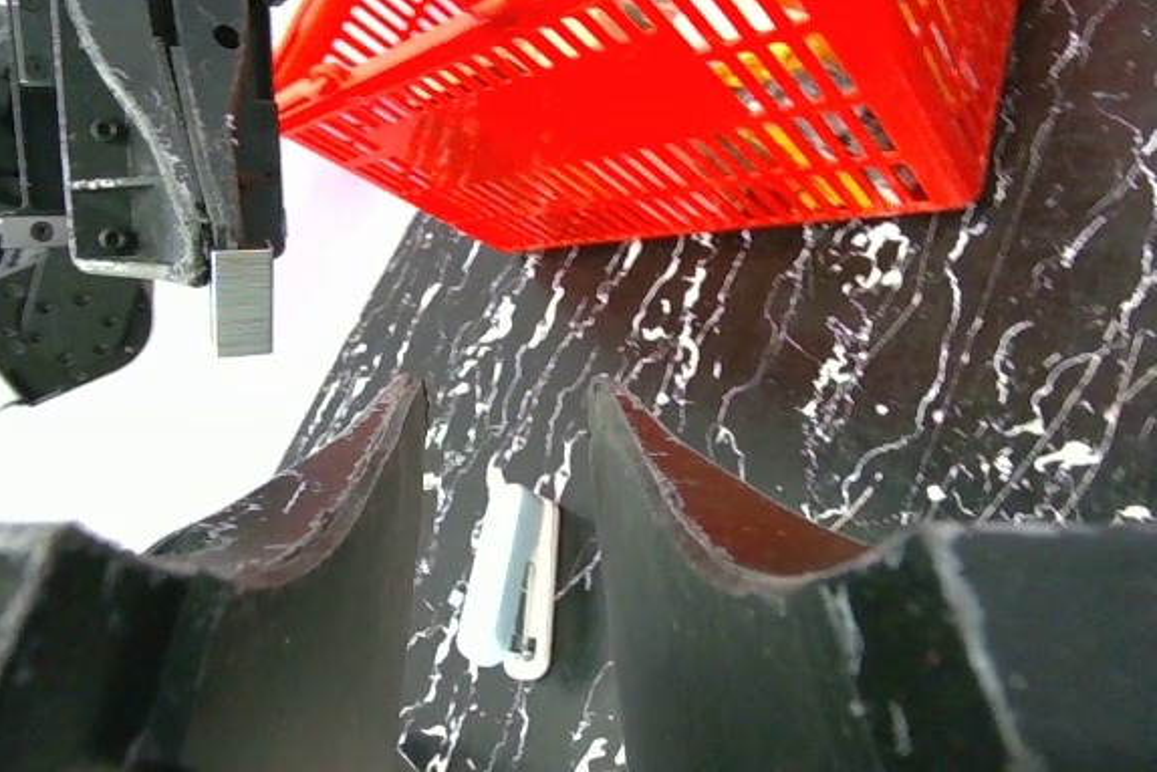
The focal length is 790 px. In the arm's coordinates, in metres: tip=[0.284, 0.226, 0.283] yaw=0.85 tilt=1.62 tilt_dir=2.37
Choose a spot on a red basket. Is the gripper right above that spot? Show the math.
Red basket: at (595, 95)
Spot straight below the gripper: (1014, 715)
Offset right in the image ≈ -0.032 m
Offset up in the image ≈ 0.256 m
Image right, in the arm's axes = (cos(yaw), sin(yaw)) = (cos(0.85), sin(0.85)) = (0.660, 0.751)
Image up, in the arm's axes = (-sin(yaw), cos(yaw)) = (-0.751, 0.660)
Move = offset right * image right + offset up * image up = -0.032 * (0.660, 0.751) + 0.256 * (-0.751, 0.660) = (-0.213, 0.145) m
Target = tip + move = (0.284, 0.226) + (-0.213, 0.145) = (0.071, 0.371) m
Length of the move = sqrt((-0.213)^2 + 0.145^2) = 0.258 m
Lined up (within 0.02 m)? 0.258 >= 0.02, so no
